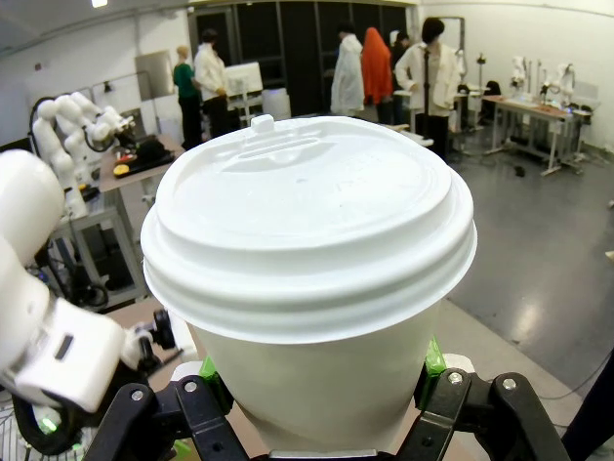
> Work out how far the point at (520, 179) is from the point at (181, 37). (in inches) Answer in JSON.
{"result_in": 223.8}
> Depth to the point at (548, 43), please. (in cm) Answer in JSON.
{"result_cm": 431.7}
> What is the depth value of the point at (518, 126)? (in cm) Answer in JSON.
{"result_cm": 454.5}
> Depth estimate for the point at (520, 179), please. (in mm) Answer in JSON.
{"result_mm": 3609}
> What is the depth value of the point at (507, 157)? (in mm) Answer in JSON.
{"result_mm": 4271}
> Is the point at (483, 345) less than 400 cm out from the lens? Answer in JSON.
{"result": true}
